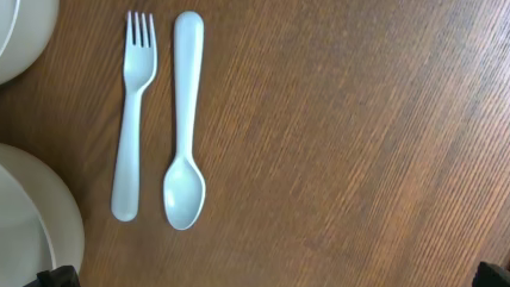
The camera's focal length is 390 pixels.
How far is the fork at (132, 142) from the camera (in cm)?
30.2
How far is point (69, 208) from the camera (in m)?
0.289
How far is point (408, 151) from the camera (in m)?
0.278
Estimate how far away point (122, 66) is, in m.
0.296
